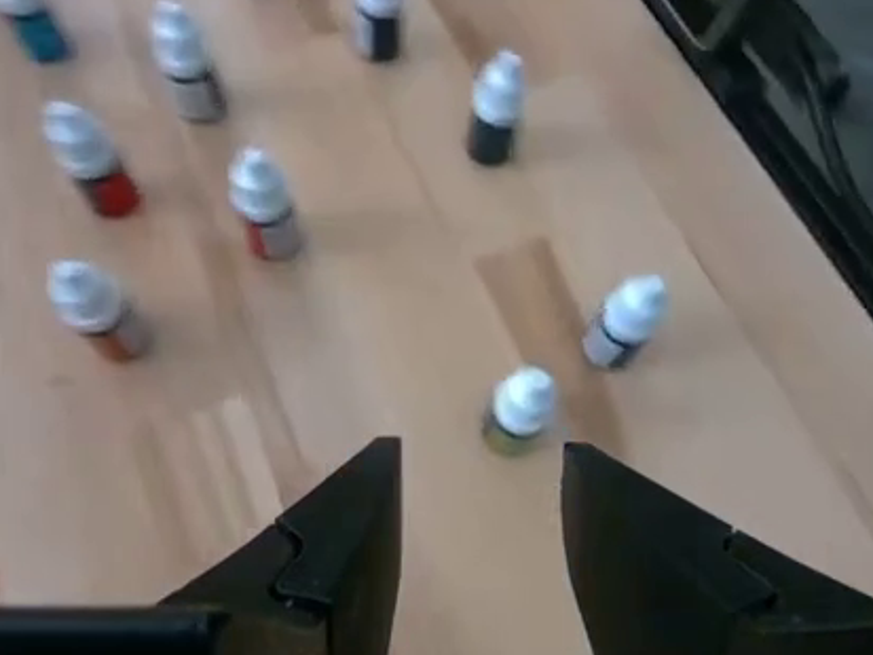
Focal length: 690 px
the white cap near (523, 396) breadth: 1.8 centimeters
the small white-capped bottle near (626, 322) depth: 21.2 centimeters
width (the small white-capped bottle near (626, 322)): 1.8 centimeters
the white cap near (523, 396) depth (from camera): 19.3 centimeters
